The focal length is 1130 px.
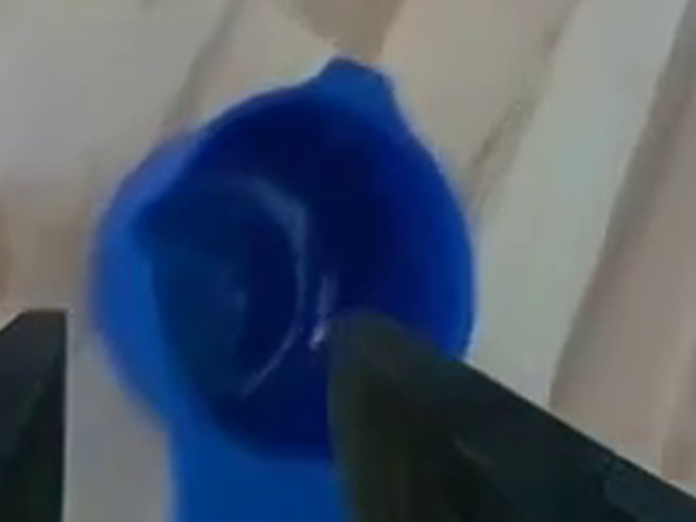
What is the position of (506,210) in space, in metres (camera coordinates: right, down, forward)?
(0.041, -0.014, 0.320)

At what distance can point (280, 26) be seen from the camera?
0.921 feet

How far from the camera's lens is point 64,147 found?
0.806 feet

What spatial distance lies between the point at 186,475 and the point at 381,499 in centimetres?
12.1

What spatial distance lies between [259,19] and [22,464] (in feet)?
0.70

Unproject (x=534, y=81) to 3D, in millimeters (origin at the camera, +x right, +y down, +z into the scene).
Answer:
(50, -51, 329)

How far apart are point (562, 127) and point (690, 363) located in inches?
3.17

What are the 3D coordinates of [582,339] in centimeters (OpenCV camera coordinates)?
(6.2, 2.1, 33.3)

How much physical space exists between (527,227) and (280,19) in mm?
92

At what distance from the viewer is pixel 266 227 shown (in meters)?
0.26

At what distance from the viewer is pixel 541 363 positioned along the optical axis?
0.32 meters

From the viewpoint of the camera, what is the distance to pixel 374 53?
297 mm

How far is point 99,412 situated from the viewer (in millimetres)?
248

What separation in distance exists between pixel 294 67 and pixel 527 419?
0.21m

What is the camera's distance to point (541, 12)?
1.090 ft

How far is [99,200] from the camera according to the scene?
0.819 ft

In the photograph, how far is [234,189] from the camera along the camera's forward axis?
0.26 metres

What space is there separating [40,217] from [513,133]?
0.14m

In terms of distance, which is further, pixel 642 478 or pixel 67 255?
pixel 67 255
